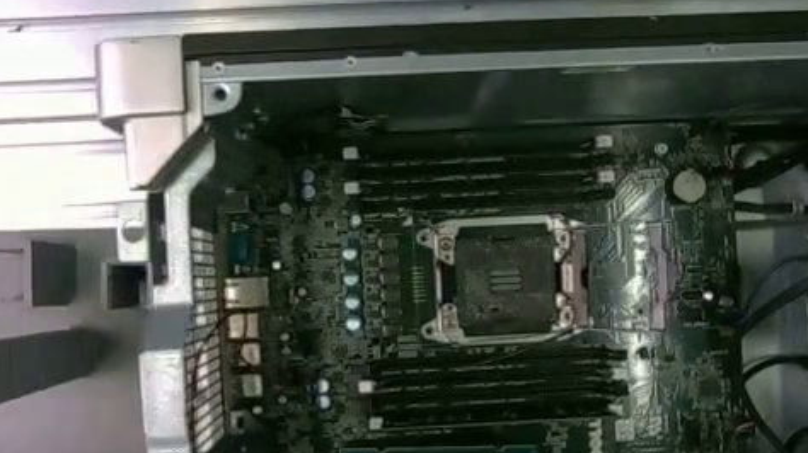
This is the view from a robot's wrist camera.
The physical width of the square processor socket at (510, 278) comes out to 8.9 cm.
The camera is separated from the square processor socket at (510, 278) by 40.9 cm.
